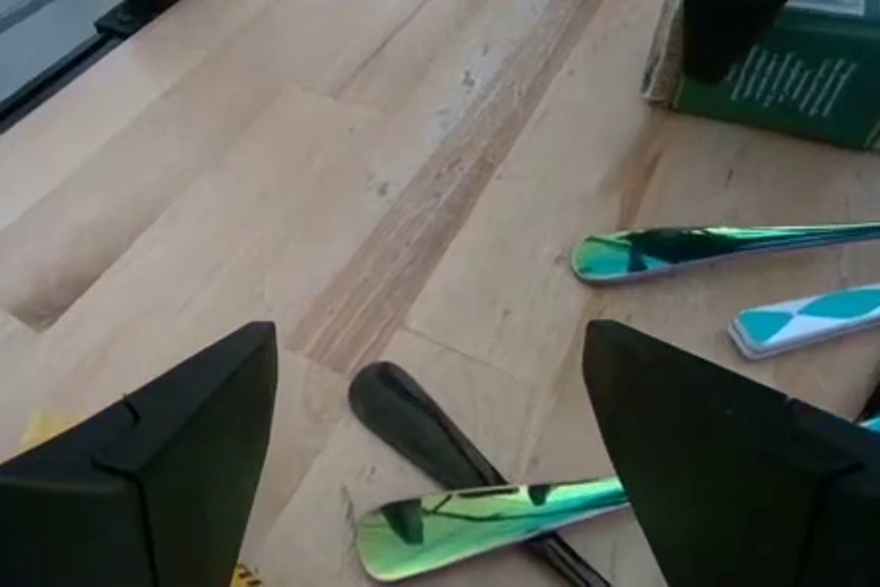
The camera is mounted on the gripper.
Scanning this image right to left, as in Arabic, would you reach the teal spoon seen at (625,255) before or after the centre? before
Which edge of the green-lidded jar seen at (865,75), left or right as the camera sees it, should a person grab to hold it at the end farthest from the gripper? right
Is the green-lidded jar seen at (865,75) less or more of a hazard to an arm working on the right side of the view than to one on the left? more
